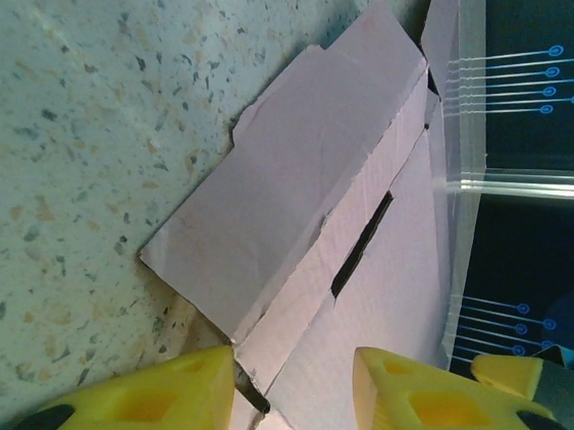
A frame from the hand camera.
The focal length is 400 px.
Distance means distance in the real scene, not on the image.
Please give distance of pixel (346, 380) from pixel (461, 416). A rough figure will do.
approximately 92 mm
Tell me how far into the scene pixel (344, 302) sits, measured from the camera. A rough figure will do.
approximately 141 mm
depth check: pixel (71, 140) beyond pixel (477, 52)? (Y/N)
N
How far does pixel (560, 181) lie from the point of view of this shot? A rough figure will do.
approximately 731 mm
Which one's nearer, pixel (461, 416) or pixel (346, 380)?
pixel (461, 416)
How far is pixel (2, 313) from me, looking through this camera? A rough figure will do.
approximately 60 mm
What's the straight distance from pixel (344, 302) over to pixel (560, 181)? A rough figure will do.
approximately 771 mm
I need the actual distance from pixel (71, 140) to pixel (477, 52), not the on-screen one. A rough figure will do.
approximately 545 mm
